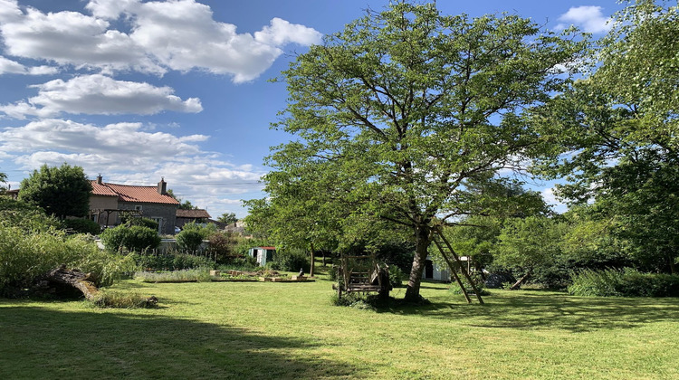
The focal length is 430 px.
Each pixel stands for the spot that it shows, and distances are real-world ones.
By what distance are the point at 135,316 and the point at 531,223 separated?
811 inches

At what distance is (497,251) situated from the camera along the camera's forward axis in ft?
84.7

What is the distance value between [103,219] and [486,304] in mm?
44399

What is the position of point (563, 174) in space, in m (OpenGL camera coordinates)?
(9.12, 0.64, -17.47)

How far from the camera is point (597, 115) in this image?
1742 centimetres

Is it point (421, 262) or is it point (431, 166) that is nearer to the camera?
point (431, 166)

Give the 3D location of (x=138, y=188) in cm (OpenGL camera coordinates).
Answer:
(-2403, 16, -5122)

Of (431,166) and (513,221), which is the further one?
(513,221)

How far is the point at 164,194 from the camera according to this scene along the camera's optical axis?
172 ft

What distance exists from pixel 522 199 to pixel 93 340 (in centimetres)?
1127

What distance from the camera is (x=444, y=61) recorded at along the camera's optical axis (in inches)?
567

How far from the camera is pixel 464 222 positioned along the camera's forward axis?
28.4 meters

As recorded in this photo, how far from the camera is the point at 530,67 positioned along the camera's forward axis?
13.4 meters

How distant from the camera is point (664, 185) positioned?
15.4 m

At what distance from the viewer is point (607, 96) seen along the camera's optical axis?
16.9 m

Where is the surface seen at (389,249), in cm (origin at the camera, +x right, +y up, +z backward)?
(398, -470, -3400)

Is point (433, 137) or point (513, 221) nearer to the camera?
point (433, 137)

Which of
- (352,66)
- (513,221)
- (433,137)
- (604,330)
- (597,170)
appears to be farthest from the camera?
(513,221)

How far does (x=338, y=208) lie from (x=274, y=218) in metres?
2.96

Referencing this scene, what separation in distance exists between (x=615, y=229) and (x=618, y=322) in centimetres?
708

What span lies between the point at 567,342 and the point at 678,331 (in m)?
3.48

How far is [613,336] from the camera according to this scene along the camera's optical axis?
9023 millimetres

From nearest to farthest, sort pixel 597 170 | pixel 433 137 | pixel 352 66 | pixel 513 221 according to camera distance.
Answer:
pixel 433 137, pixel 352 66, pixel 597 170, pixel 513 221
